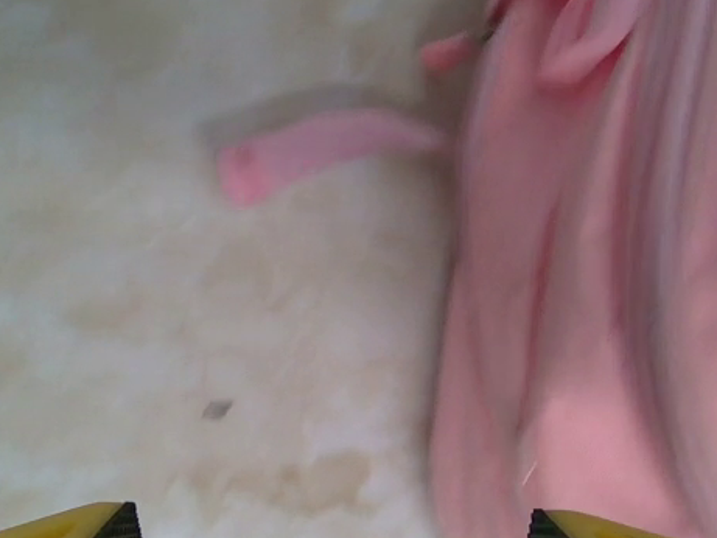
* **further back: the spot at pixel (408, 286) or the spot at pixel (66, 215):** The spot at pixel (408, 286).
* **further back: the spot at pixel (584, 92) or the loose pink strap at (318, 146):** The loose pink strap at (318, 146).
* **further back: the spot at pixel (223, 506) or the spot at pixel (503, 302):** The spot at pixel (223, 506).
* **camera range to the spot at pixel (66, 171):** 0.23 m.
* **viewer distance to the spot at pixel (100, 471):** 0.22 m.
